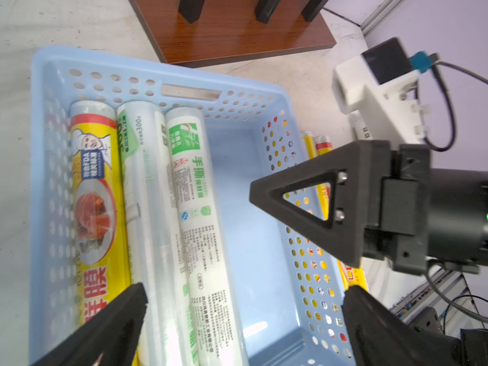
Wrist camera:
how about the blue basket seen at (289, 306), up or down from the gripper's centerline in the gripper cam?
Down.
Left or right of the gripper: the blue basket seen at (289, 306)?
Right.
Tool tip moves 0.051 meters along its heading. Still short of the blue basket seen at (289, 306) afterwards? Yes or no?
Yes.
